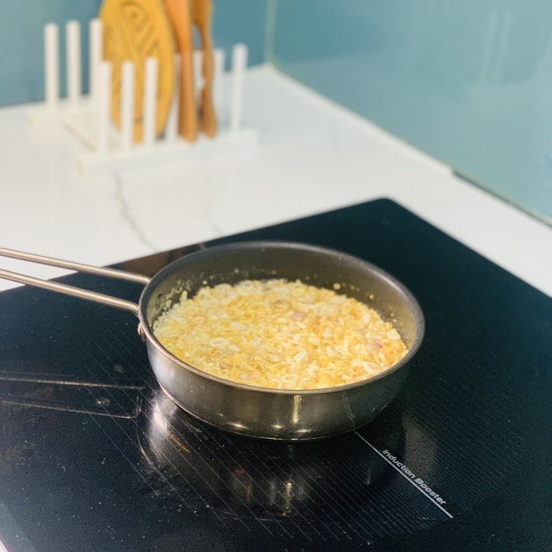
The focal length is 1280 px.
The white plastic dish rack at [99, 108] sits 50.6 in from the camera.
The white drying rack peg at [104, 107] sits 50.4 in from the camera.
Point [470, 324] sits 43.9 in from the camera.
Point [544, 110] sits 49.0 in from the camera.
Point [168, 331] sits 39.3 in from the camera.
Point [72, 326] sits 41.5 in from the camera.
